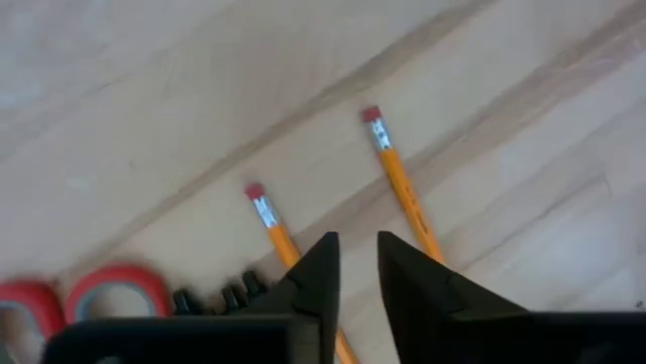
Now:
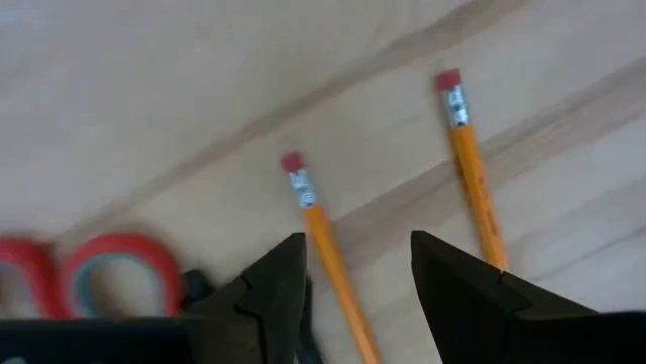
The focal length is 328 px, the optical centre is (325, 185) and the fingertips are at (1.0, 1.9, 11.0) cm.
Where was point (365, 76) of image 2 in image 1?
[305, 117]
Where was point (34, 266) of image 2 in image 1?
[39, 302]
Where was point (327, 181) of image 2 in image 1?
[285, 202]
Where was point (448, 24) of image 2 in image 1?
[365, 72]
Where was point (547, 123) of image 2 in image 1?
[455, 140]
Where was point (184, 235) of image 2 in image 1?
[169, 260]
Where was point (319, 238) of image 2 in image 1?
[283, 250]
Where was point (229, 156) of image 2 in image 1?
[202, 191]
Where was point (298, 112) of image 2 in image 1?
[256, 150]
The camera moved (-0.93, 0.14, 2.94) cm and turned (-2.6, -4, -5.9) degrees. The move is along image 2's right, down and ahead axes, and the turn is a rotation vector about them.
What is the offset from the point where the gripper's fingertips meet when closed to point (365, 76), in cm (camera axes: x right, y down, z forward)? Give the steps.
Same point in image 1: (305, 117)
Lens distortion: small
With the camera's turn undone = (305, 117) rotated by (2.6, 4, 5.9) degrees = (336, 101)
Parallax in x = 336 − 365 = -29 px
Pixels from centre = 336 − 325 = 11 px
Depth = (focal length × move right − pixels from centre × move ahead) ÷ parallax = (328 × (-0.93) − 11 × 2.94) ÷ (-29) = (-305.04 − 32.34) ÷ (-29) = -337.38 ÷ (-29) = 11.6 cm
Right of the camera = (x − centre x) × depth ÷ focal length = (365 − 325) × 11.6 ÷ 328 = 1.4 cm
Down from the camera = (y − centre y) × depth ÷ focal length = (76 − 185) × 11.6 ÷ 328 = -3.9 cm
From the fingertips = (right, down, depth) − fingertips = (1.4, -3.9, 11.6) − (1.0, 1.9, 11.0) = (0.4, -5.8, 0.6) cm
If I closed now, would that point be between the fingertips? no
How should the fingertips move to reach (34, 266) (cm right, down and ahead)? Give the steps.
Same point in image 1: (39, 302)
Lens distortion: small
With the camera's turn undone = (39, 302) rotated by (2.6, 4, 5.9) degrees = (71, 253)
Parallax in x = 71 − 34 = 37 px
Pixels from centre = 71 − 325 = -254 px
Depth = (focal length × move right − pixels from centre × move ahead) ÷ parallax = (328 × (-0.93) − (-254) × 2.94) ÷ 37 = (-305.04 − (-746.76)) ÷ 37 = 441.72 ÷ 37 = 11.9 cm
Right of the camera ≈ -10.7 cm
Down from the camera ≈ 3.0 cm
From the fingertips = (right, down, depth) − fingertips = (-10.7, 3.0, 11.9) − (1.0, 1.9, 11.0) = (-11.7, 1.1, 0.9) cm
If I closed now, would that point be between the fingertips? no
